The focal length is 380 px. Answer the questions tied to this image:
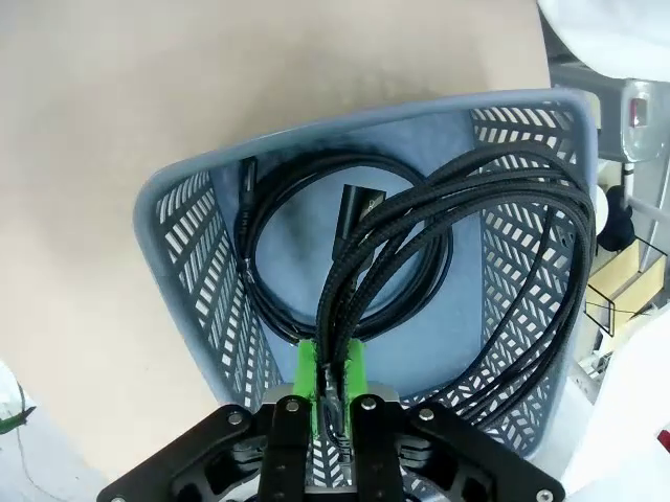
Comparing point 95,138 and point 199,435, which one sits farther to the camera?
point 95,138

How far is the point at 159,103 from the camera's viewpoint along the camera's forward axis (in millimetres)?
226

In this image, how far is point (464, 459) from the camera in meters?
0.082

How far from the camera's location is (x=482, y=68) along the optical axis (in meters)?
0.253

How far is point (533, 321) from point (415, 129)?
0.169m

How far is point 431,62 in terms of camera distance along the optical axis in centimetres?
24.6

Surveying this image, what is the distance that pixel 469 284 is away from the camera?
32.7cm

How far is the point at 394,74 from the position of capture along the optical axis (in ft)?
0.810

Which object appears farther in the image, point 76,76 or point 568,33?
point 568,33

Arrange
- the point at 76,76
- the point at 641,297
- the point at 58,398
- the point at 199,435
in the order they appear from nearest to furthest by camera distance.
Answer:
the point at 199,435 → the point at 76,76 → the point at 58,398 → the point at 641,297

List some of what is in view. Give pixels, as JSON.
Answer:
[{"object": "braided cable", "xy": [471, 209]}]

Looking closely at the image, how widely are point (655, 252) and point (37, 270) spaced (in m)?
2.132

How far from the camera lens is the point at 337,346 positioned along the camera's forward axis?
0.134m

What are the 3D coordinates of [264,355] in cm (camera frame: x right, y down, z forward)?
(-5.8, 7.6, 29.1)

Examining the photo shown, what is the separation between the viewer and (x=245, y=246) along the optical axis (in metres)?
0.262

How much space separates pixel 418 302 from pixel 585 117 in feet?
0.665

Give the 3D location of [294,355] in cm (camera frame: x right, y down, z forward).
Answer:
(-3.8, 8.5, 32.6)

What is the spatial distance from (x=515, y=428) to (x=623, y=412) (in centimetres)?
51.1
